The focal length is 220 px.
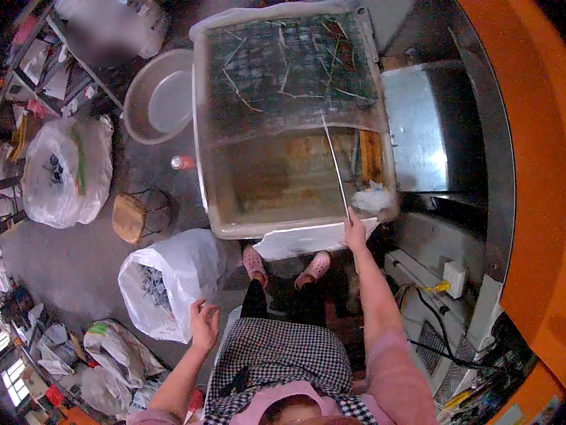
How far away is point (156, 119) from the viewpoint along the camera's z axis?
3.420 ft

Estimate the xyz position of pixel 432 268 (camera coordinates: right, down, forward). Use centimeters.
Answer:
(52.6, 19.0, 61.4)

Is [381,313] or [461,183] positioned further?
[461,183]

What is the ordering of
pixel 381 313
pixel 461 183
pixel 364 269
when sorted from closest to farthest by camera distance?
pixel 381 313 < pixel 364 269 < pixel 461 183

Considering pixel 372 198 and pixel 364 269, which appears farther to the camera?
pixel 372 198

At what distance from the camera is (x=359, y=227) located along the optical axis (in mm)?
567

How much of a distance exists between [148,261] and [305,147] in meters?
0.80

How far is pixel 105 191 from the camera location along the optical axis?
106.3 centimetres

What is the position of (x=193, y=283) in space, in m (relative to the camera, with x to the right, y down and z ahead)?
(-0.310, 0.244, 0.685)

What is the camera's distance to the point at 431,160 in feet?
2.29

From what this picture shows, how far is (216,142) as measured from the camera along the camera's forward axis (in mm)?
869

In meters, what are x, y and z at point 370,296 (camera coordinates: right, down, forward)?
(0.195, 0.184, 0.428)

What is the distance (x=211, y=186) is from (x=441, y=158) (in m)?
0.96

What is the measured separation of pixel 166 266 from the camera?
0.61m

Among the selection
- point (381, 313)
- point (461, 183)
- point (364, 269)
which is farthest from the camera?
point (461, 183)

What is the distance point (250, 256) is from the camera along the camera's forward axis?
1112 mm

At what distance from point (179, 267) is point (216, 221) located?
26.0 centimetres

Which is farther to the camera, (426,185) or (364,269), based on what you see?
(426,185)

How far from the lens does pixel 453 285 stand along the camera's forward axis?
1.501ft

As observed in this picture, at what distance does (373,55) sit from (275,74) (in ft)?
1.48

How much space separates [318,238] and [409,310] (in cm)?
52.1

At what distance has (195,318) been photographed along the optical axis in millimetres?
438

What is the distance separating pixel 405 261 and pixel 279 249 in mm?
585
